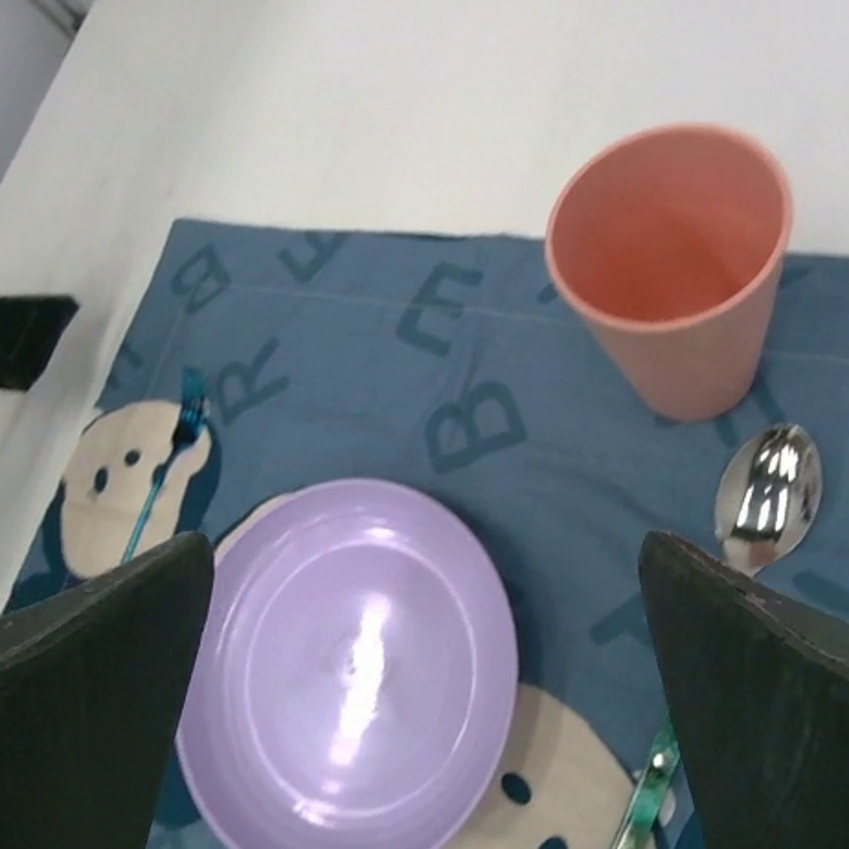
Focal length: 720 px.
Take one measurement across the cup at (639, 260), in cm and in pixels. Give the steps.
Real span ≈ 8.5 cm
Edges: (545, 240), (775, 290)
Span in the image = √((775 − 545)² + (290 − 240)²) = 235 px
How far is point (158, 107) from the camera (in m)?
0.662
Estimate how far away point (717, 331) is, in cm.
25.7
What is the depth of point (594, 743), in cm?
32.6
